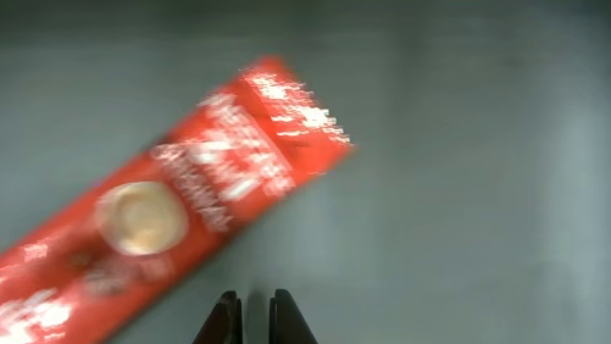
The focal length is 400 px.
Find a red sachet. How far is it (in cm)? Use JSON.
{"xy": [1, 336], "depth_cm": 8.9}
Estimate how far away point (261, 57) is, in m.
0.107
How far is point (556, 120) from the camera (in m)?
0.132
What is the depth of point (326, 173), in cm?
11.5
